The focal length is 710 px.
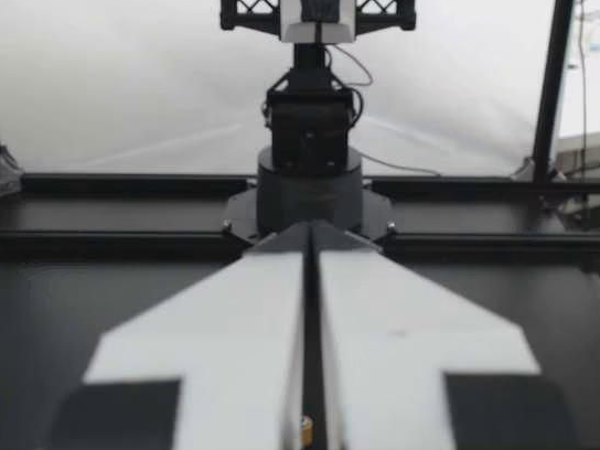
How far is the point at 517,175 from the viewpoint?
92.3 cm

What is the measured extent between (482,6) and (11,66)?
59.9 centimetres

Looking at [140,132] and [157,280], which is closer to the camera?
[157,280]

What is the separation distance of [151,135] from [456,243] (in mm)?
438

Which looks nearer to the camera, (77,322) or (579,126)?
(77,322)

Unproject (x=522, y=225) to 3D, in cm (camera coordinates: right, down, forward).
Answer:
(26.2, 0.1, 82.3)

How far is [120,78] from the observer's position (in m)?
0.915

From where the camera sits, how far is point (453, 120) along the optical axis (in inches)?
36.83

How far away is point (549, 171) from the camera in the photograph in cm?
91.7

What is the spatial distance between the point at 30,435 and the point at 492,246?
488 millimetres

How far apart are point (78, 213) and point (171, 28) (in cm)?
25.9

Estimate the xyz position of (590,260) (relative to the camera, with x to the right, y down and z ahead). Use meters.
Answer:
(0.312, 0.039, 0.748)

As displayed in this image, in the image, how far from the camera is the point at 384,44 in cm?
89.2

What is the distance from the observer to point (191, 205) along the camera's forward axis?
0.881m

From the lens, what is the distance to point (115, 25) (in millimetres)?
882

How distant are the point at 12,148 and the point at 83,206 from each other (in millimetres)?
153

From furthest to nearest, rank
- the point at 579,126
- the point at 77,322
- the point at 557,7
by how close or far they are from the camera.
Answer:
the point at 579,126 > the point at 557,7 > the point at 77,322

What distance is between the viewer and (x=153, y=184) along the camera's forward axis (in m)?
0.913

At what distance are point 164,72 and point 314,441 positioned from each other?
1.810ft

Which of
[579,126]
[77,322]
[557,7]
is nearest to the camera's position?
[77,322]

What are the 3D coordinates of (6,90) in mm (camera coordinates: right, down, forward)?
(-379, -173, 913)

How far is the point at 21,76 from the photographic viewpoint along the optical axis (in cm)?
90.7

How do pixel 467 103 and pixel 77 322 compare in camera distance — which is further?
pixel 467 103
